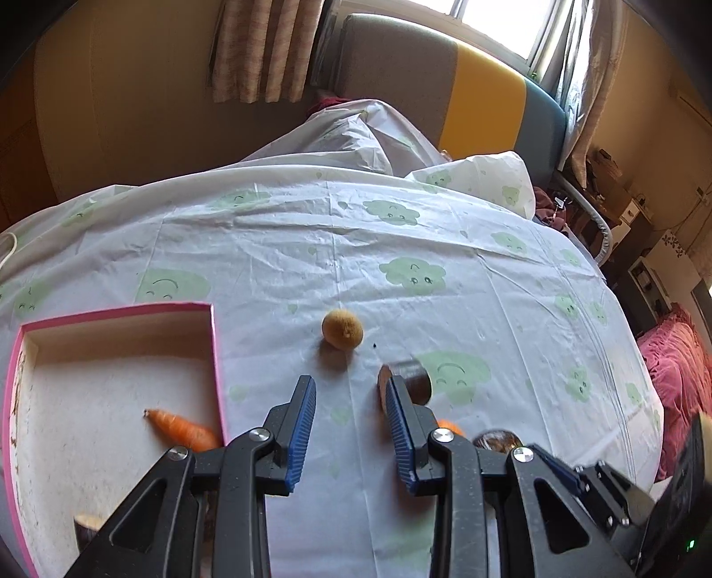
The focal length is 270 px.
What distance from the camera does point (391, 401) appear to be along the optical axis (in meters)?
0.106

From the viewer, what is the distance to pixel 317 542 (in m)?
0.112

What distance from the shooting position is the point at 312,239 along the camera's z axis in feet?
0.792

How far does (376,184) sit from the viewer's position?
326 mm

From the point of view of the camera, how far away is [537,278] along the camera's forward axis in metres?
0.302

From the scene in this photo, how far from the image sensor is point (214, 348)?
0.444 ft

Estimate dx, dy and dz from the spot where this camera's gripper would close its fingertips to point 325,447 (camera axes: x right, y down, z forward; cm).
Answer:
(-1.5, 4.7, 1.7)

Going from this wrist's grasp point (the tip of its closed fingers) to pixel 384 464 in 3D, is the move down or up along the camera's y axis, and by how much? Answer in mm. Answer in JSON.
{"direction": "down", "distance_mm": 60}

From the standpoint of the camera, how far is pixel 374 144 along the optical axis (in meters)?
0.455

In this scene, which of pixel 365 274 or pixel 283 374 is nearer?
pixel 283 374

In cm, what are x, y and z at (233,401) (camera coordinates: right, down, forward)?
(-7.1, 5.6, 15.1)

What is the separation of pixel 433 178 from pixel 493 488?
54.6 centimetres

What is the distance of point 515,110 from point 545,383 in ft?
3.725

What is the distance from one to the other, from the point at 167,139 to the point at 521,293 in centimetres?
120.0

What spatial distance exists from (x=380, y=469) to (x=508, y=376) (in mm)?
138

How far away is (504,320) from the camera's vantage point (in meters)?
0.242

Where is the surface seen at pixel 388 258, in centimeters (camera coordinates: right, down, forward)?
(3.6, -4.8, 25.1)

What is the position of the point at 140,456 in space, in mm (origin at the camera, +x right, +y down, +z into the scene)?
(-124, 87, 109)

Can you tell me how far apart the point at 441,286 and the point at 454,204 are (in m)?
0.178

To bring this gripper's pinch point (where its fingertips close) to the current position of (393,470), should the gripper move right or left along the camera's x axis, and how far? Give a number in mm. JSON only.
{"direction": "right", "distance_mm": 27}

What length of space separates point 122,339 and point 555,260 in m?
0.540

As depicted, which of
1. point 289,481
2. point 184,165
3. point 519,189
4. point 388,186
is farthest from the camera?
point 184,165

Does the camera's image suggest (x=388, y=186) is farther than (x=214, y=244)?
Yes

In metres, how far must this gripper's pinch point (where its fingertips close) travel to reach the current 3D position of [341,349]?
0.053

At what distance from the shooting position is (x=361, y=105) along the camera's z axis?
0.516 m

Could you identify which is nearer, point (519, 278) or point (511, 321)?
point (511, 321)

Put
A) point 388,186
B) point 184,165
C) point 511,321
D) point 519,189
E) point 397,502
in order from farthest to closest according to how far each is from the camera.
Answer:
point 184,165 → point 519,189 → point 388,186 → point 511,321 → point 397,502
